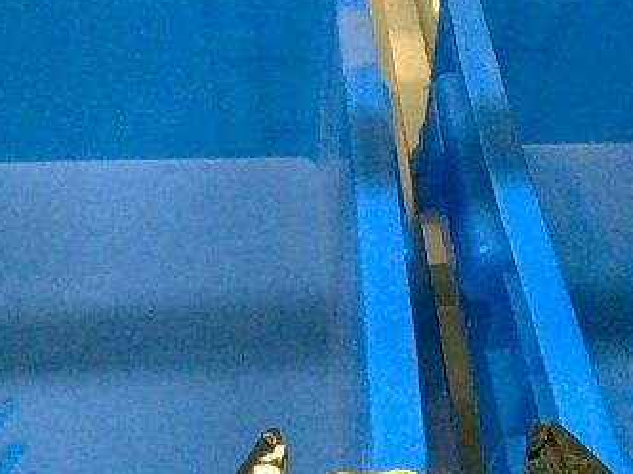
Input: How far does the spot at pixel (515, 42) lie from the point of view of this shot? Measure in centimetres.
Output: Around 44.4 centimetres.
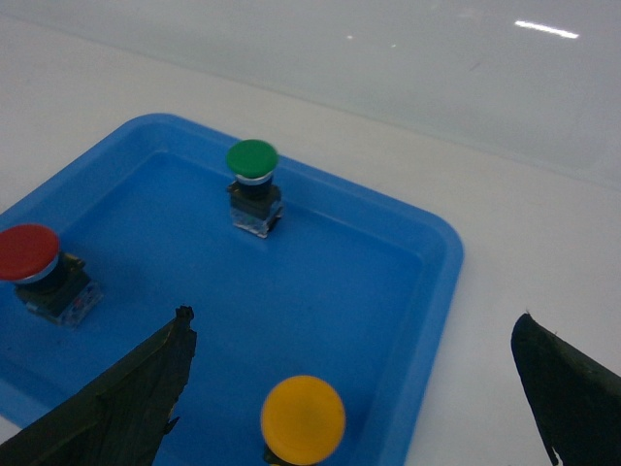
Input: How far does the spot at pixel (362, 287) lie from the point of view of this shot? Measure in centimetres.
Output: Around 30.9 centimetres.
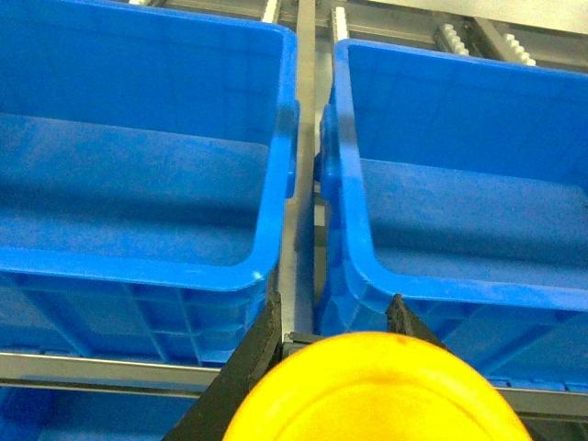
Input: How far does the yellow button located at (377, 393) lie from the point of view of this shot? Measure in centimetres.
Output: Around 6.6 centimetres.
